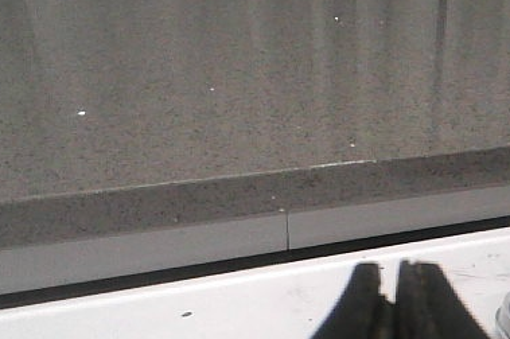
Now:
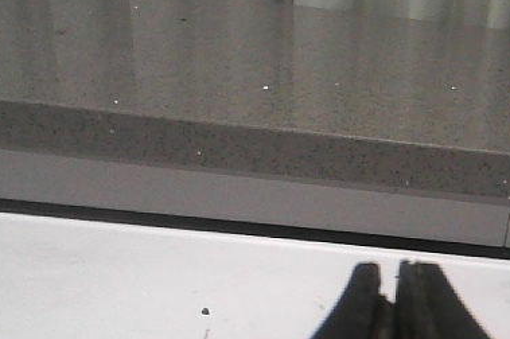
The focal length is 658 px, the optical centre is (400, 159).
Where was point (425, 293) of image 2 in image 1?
on the gripper
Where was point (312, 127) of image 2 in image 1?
[58, 186]
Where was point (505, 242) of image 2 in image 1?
[288, 246]
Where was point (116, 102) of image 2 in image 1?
out of view
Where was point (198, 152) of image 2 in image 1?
out of view
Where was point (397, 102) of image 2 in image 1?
[153, 126]
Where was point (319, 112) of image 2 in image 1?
[65, 161]
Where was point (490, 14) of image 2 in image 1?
out of view
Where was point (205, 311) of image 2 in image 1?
out of view
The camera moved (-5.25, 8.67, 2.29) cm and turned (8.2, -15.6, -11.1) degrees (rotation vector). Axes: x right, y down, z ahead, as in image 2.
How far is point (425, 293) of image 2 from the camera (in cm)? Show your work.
In image 1: it moves with the camera, so can't triangulate
Depth ≈ 10.7 cm
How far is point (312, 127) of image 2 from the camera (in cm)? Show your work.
In image 1: (58, 186)
Lens distortion: small
Without the rotation = (58, 186) rotated by (-8.2, 15.6, 11.1) degrees = (251, 230)
Disparity in y = 230 − 127 = 103 px
Pixels from centre = 230 − 159 = 71 px
Depth = (focal length × move down − pixels from centre × move ahead) / disparity = (658 × 8.67 − 71 × 2.29) / 103 = (5704.86 − 162.59) / 103 = 5542.27 / 103 = 53.8 cm
